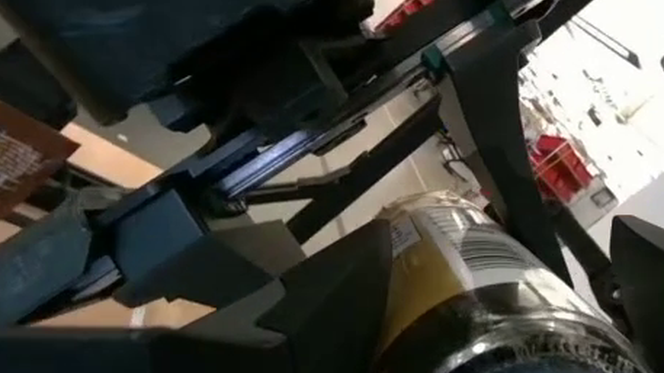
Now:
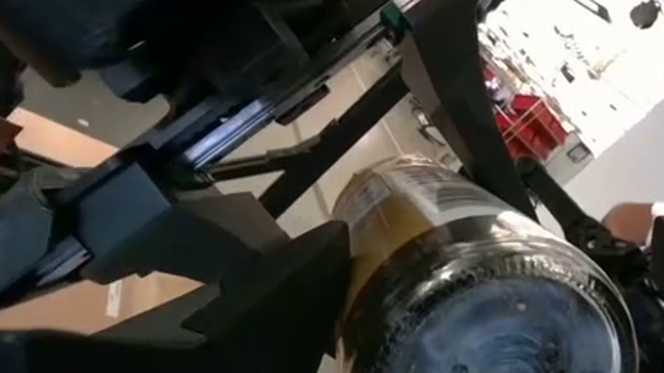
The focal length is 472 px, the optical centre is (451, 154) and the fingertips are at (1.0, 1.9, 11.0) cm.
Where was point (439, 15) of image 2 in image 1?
[481, 60]
